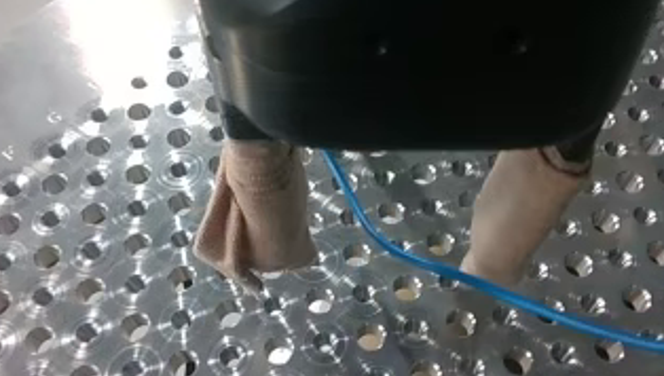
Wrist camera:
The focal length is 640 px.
depth at the spot at (x=28, y=178) = 9.1 inches
the spot at (x=633, y=125) distance from lens = 9.3 inches
the table seen at (x=60, y=307) distance to camera = 8.0 inches
